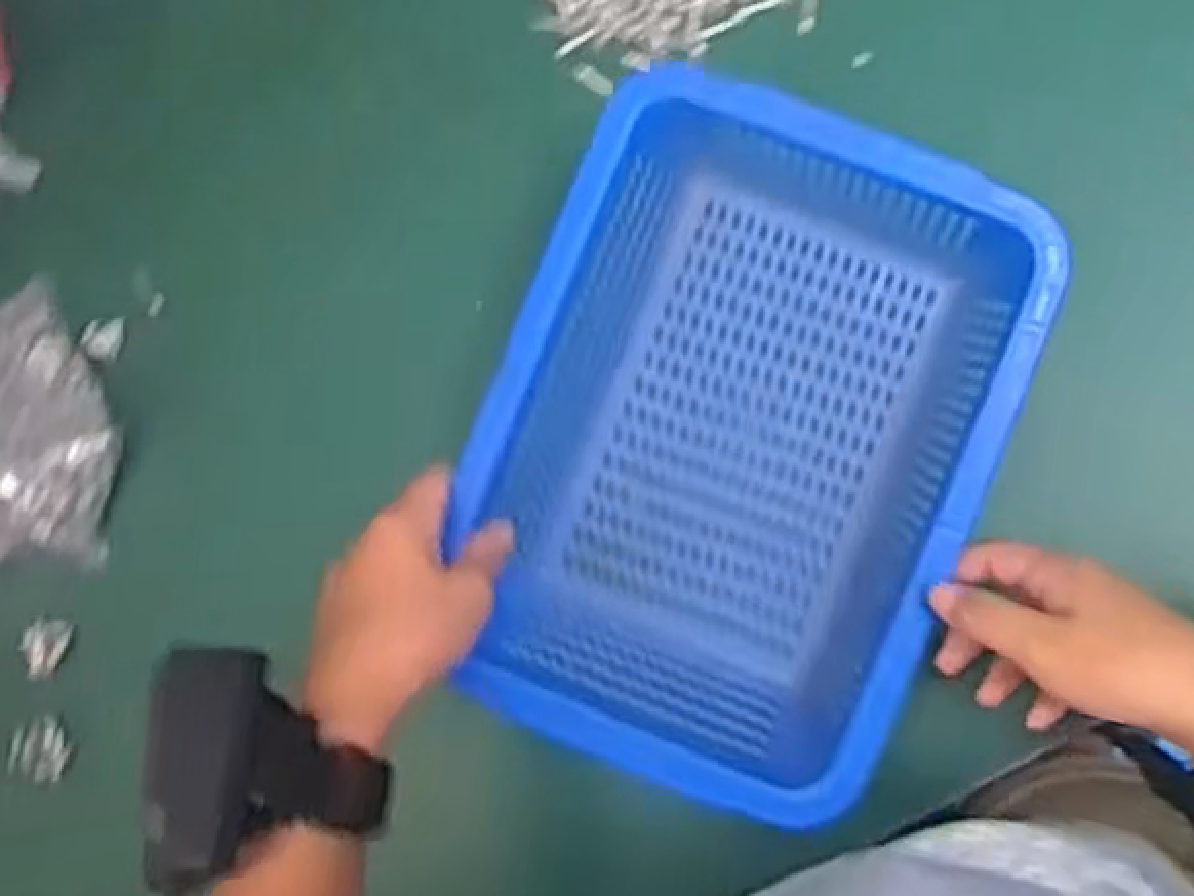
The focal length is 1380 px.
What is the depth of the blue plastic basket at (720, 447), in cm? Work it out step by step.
Opposite edges: (877, 129), (622, 770)
True span ≈ 28.9 cm
Span in pixels = √((877 - 622)² + (770 - 129)²) = 690 px
Distance = focal length × true span / span in pixels = 1380 × 28.9 / 690 = 57.8 cm
